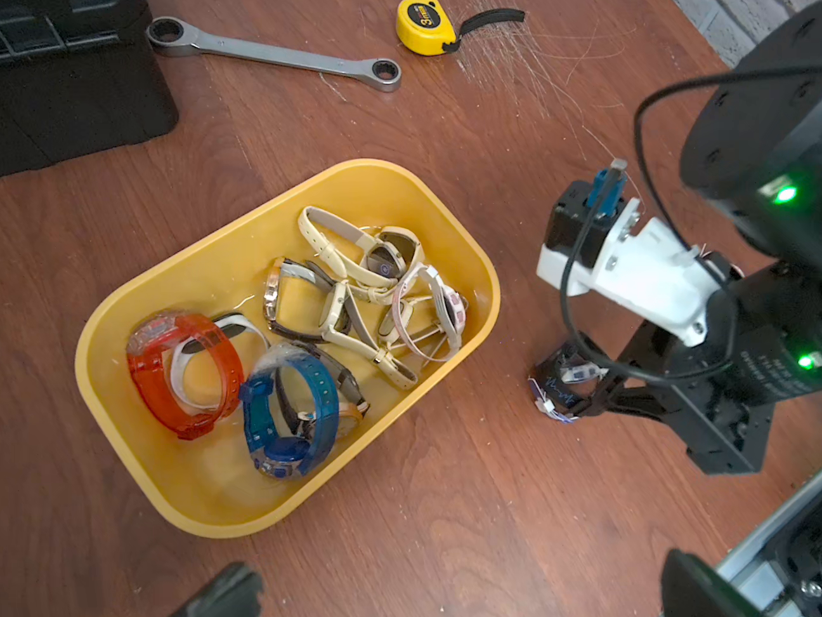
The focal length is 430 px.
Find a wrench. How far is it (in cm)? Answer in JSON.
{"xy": [176, 39], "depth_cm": 39.9}
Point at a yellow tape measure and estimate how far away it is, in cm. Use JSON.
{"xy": [422, 25], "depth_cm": 44.0}
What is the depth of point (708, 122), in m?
0.160
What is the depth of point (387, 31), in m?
0.462
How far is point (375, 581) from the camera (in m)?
0.287
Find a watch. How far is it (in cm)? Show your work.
Position in the image: (172, 327)
Edge pixels: (142, 397), (230, 343)
Apparent size = √((230 − 142)² + (397 − 343)²) = 103 px
Real size ≈ 6.6 cm
Distance from the camera = focal length × real size / apparent size = 430 × 6.6 / 103 = 27.6 cm
